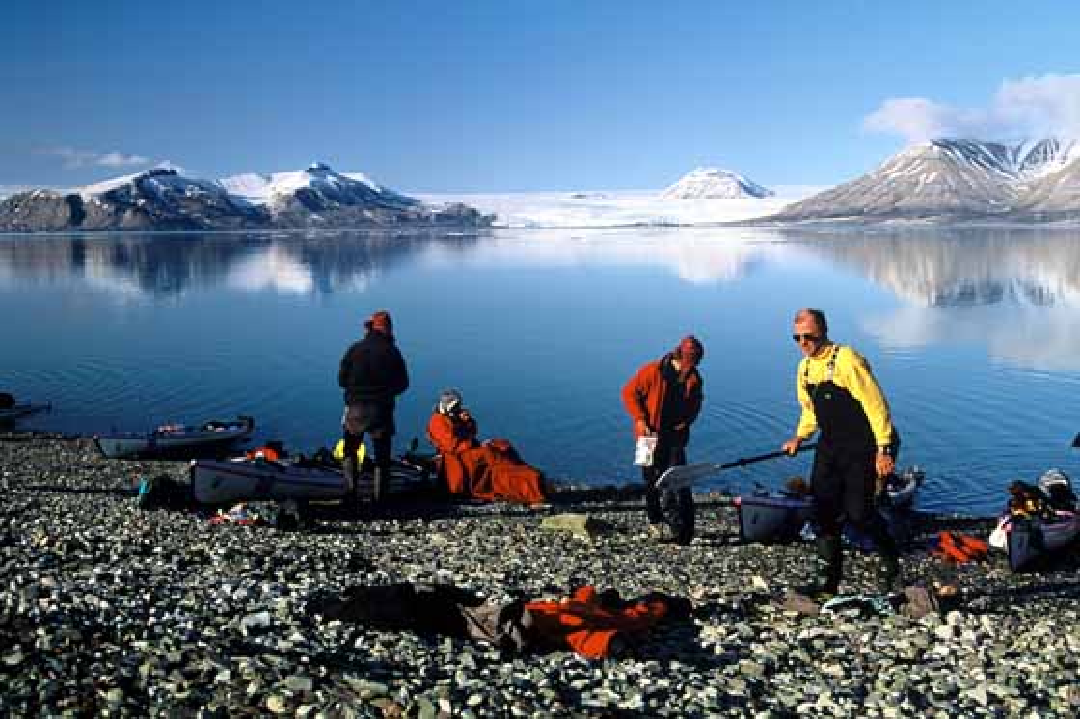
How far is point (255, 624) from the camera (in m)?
7.227
